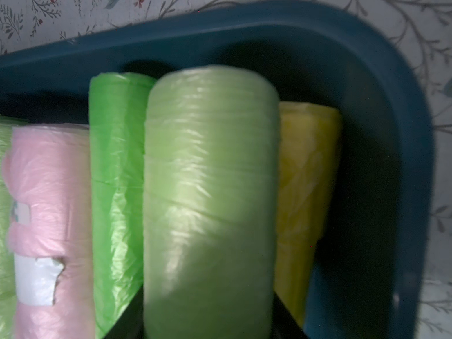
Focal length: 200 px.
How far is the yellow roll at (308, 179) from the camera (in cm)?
9.2
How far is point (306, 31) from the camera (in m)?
0.06
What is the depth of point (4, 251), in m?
0.12
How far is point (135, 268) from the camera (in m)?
0.09
